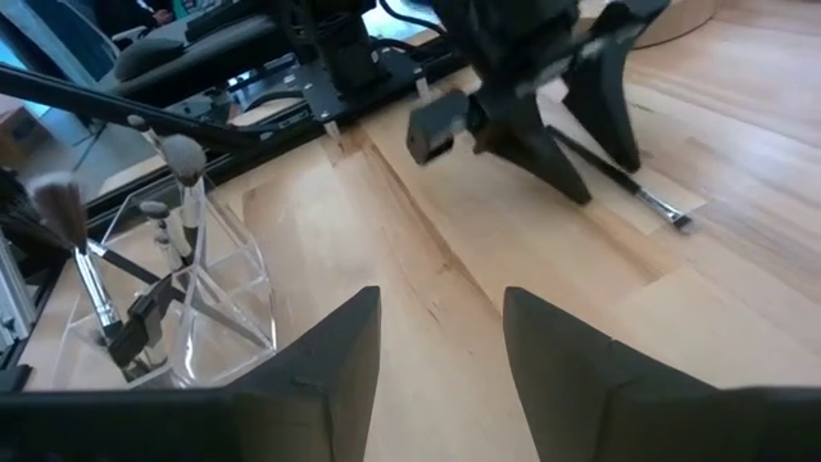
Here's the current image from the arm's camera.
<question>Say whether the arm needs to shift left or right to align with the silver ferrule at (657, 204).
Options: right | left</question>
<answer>right</answer>
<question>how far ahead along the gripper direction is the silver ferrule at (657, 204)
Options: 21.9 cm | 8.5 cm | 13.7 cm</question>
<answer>13.7 cm</answer>
